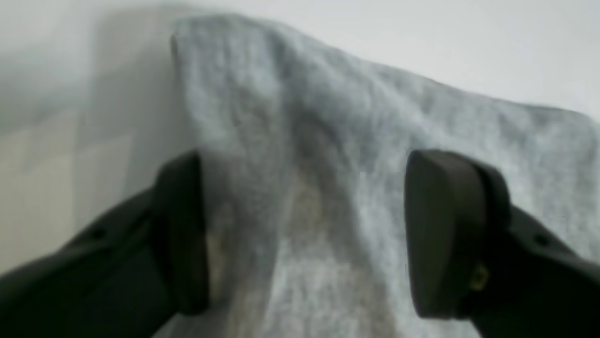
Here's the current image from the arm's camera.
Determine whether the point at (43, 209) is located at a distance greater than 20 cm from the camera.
No
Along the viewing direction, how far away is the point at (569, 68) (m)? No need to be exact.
0.18 m
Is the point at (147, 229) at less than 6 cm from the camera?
No
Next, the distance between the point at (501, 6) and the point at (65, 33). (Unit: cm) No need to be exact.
18 cm
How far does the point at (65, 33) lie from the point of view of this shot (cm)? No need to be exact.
13 cm
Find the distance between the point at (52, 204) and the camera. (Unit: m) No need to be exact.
0.12 m
